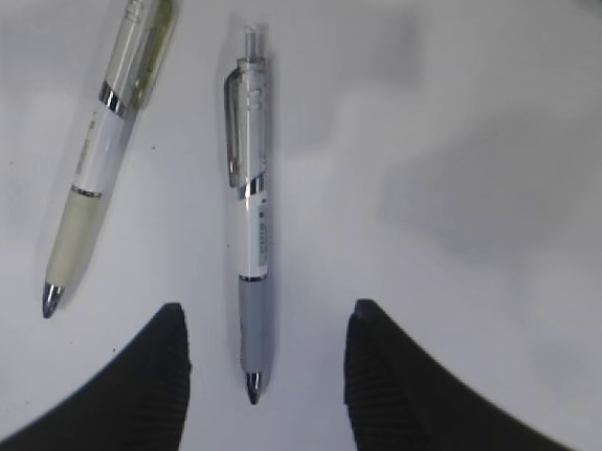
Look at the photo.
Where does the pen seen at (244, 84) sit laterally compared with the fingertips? 5 millimeters to the left.
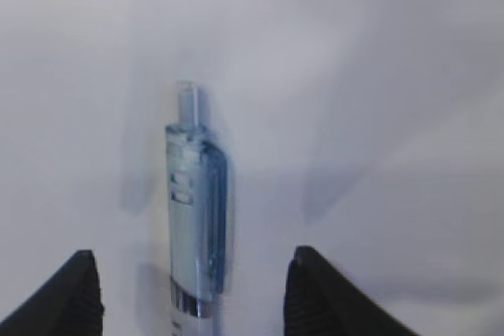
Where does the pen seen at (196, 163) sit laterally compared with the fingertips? 2 millimeters to the right.
